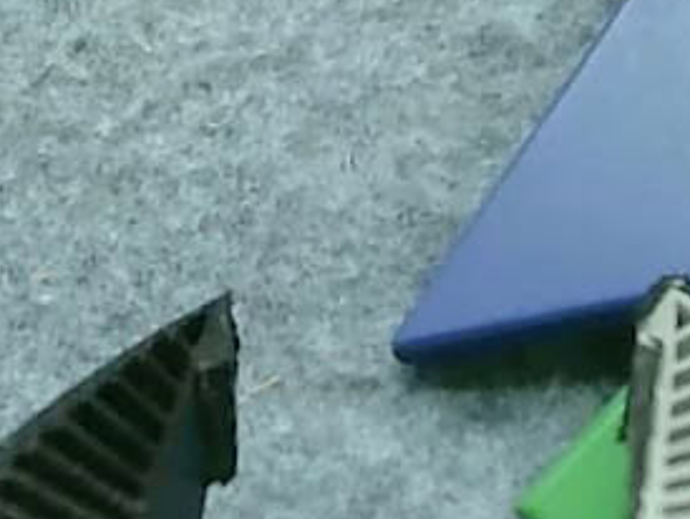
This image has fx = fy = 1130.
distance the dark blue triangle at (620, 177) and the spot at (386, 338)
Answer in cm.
3.7
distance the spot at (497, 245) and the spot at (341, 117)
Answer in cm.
3.0
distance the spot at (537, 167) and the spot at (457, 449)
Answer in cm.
3.7
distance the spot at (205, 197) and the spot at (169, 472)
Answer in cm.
5.8
